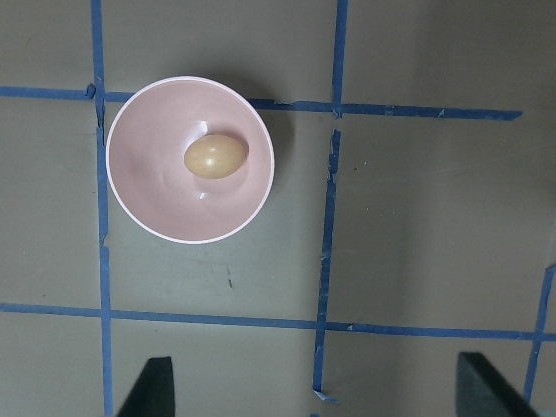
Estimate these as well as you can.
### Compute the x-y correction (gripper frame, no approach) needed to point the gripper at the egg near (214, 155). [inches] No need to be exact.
Left 3 in; up 3 in

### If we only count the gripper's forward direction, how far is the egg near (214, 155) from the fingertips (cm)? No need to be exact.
~29 cm

